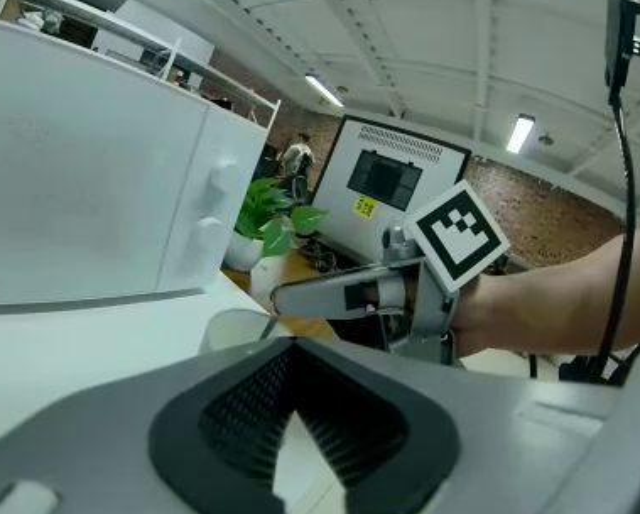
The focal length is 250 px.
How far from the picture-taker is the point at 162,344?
24.5cm

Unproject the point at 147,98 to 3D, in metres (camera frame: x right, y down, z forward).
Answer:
(-0.150, -0.138, 0.167)

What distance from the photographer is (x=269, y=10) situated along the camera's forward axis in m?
2.34

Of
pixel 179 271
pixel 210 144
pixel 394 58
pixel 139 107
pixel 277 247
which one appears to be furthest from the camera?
pixel 394 58

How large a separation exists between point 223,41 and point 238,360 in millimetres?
4504

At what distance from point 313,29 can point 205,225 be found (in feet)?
12.23

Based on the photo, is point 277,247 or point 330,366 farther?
point 277,247

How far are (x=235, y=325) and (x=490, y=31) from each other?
277.0 cm

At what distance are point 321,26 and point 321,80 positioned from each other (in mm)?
1395

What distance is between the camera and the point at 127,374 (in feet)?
0.62

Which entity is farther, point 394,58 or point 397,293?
point 394,58

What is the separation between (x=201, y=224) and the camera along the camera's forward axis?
0.28 m

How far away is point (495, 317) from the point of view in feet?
0.65

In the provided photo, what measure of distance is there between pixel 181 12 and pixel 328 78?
103.11 inches

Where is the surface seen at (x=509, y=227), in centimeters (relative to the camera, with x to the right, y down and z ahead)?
(313.5, -39.6, 379.8)

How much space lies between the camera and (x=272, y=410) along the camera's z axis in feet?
0.30

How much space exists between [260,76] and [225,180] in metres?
4.67

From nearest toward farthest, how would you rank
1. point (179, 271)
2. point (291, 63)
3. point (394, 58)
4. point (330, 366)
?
point (330, 366), point (179, 271), point (394, 58), point (291, 63)

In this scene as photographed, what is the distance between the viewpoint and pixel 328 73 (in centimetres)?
371.9

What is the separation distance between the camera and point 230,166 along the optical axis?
0.27m

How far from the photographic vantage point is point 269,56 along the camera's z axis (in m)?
3.36

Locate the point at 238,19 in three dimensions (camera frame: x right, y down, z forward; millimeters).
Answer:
(-1008, -3187, 2435)
